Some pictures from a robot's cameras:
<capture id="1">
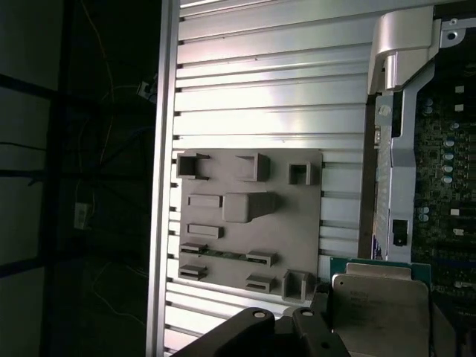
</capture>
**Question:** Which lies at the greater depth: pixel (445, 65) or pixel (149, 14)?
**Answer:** Looking at pixel (445, 65) and pixel (149, 14), the one further back is pixel (149, 14).

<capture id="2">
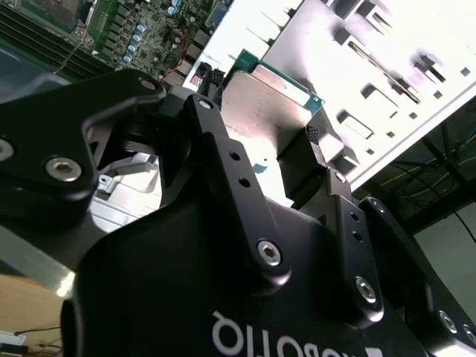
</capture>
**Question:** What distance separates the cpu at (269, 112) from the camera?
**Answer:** From where the picture was taken, the cpu at (269, 112) is about 6.0 in away.

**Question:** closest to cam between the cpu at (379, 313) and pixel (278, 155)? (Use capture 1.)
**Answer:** Of the cpu at (379, 313) and pixel (278, 155), the one in front from the camera's view is the cpu at (379, 313).

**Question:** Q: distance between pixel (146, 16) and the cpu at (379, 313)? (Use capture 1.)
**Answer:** The straight-line distance between pixel (146, 16) and the cpu at (379, 313) is 65.1 in.

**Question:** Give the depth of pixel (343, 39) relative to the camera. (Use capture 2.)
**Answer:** Relative to the camera, pixel (343, 39) sits at a depth of 13.4 in.

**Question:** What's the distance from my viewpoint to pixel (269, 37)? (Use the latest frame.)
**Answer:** The depth of pixel (269, 37) is 14.0 in.

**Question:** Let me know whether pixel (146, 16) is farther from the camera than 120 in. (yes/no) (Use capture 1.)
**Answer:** No.

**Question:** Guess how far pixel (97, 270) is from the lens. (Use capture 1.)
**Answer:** The camera is separated from pixel (97, 270) by 59.4 in.

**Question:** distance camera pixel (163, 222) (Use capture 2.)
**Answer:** Seen from the camera, pixel (163, 222) lies at a depth of 2.8 in.

